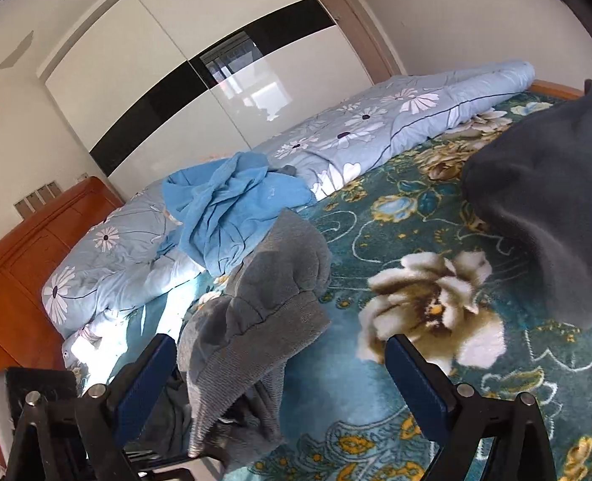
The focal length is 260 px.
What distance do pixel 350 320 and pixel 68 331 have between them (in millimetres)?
996

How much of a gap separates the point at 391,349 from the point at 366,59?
382.0 cm

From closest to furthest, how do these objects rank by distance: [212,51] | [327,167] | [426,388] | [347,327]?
[426,388] → [347,327] → [327,167] → [212,51]

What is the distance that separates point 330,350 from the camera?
0.793 feet

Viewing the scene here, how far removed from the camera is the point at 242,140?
5.621 feet

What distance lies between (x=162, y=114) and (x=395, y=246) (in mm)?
1852

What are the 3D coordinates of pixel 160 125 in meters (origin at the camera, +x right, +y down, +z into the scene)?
(-0.954, -0.856, 1.545)

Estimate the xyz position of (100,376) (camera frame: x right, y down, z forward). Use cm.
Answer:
(-50.3, 34.2, 45.1)

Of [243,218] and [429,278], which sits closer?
[429,278]

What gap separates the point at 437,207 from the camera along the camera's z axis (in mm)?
315

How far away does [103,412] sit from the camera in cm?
4.7

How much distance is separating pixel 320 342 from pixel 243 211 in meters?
0.301

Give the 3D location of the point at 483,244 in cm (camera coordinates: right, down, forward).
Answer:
(20.7, -0.1, 22.9)

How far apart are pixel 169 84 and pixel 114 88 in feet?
1.558

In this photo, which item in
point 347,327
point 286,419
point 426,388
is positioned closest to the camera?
point 426,388

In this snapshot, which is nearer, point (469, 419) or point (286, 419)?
point (469, 419)

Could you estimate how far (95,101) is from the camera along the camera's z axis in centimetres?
132.1

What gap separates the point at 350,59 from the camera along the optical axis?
4.904ft

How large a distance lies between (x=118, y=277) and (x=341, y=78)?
179.7 centimetres

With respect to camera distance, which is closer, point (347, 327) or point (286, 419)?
point (286, 419)

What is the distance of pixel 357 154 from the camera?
0.509 m

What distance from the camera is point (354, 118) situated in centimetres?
81.3

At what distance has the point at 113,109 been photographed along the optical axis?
1397 mm
